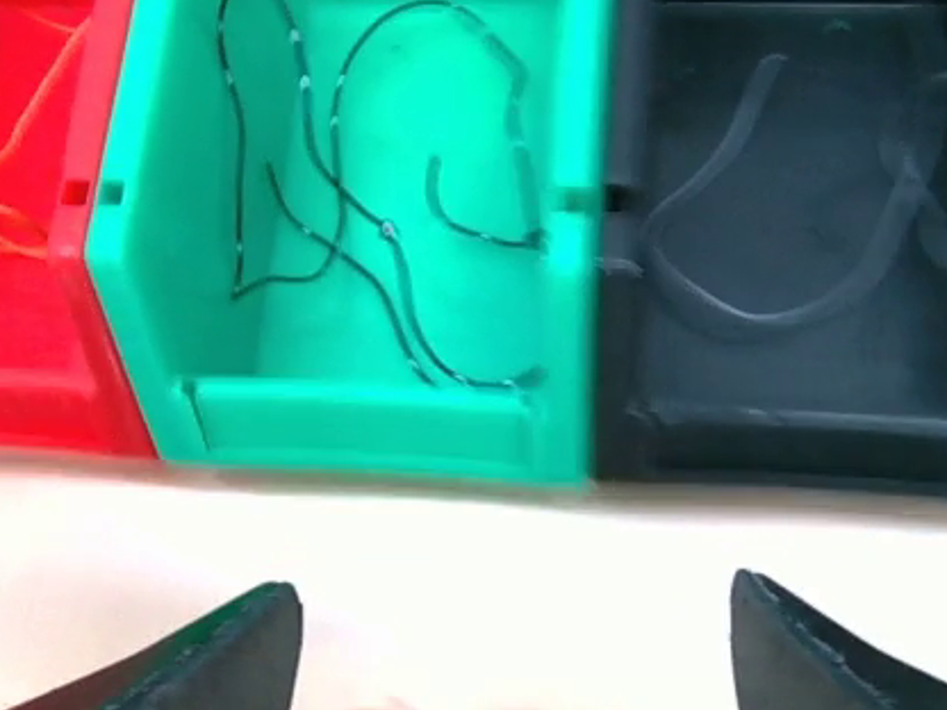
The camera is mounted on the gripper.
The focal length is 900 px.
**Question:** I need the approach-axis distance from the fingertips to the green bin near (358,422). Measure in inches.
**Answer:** about 3.3 in

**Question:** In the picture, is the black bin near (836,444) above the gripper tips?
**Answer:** yes

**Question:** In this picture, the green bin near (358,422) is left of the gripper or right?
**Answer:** left

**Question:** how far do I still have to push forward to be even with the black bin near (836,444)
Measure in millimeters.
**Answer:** about 70 mm

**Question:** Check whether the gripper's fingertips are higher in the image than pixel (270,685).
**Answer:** yes

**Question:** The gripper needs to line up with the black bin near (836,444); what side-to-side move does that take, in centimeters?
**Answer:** 7.9 cm to the right

